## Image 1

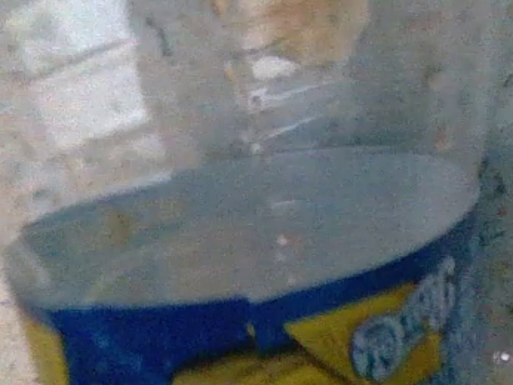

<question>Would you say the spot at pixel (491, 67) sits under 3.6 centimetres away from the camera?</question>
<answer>no</answer>
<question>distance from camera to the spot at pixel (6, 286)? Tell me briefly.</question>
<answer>Around 12.8 centimetres.</answer>
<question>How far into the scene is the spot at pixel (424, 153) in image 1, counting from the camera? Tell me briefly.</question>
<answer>It's 9.7 centimetres away.</answer>
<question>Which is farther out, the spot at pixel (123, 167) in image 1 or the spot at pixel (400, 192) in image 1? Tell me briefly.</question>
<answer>I think the spot at pixel (123, 167) in image 1.</answer>
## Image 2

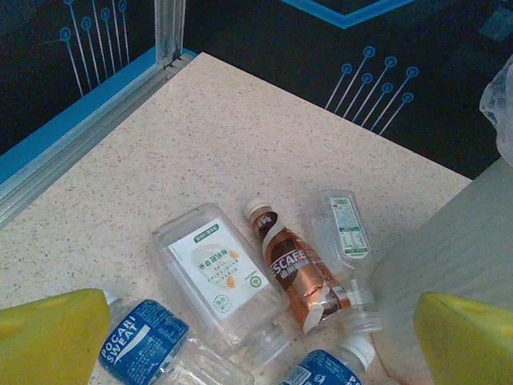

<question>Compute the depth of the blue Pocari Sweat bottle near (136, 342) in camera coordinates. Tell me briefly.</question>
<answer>Approximately 24.0 centimetres.</answer>
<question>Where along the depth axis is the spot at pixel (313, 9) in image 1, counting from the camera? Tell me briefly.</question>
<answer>I'd say 9.6 centimetres.</answer>
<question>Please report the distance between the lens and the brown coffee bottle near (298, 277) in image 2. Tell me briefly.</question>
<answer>Looks like 31.3 centimetres.</answer>
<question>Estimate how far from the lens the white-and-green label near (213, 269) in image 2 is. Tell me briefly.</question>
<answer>Roughly 30.1 centimetres from the viewpoint.</answer>
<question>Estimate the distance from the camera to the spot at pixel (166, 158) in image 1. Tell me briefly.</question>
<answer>I'd say 11.0 centimetres.</answer>
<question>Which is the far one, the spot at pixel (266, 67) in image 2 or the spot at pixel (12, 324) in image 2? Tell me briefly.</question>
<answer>The spot at pixel (266, 67) in image 2.</answer>
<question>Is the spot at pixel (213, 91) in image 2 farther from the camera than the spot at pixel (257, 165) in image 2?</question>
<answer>yes</answer>
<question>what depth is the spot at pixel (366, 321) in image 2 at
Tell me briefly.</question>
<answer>Close to 32.2 centimetres.</answer>
